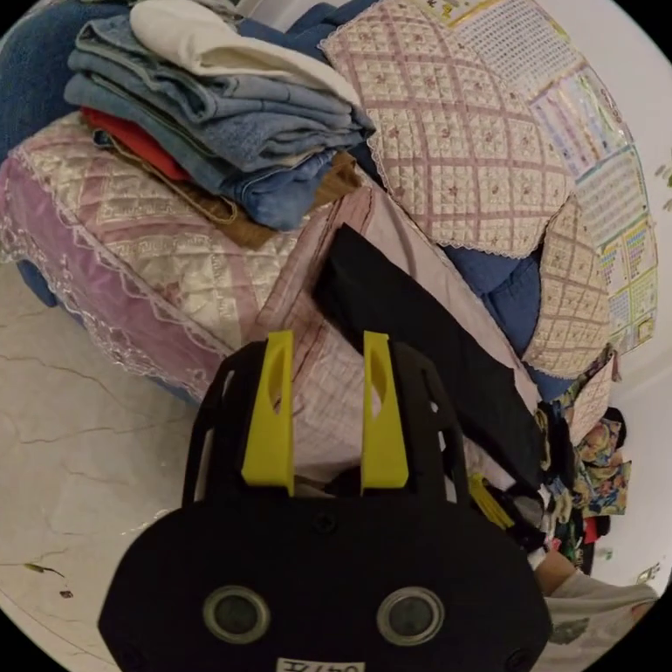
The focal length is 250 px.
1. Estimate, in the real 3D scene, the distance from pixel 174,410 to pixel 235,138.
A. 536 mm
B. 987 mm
B.
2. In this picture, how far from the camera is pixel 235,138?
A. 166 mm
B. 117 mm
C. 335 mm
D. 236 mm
A.
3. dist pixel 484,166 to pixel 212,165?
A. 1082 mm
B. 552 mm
A.
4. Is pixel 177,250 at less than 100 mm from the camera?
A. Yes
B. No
B.
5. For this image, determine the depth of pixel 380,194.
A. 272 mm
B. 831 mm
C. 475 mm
B.
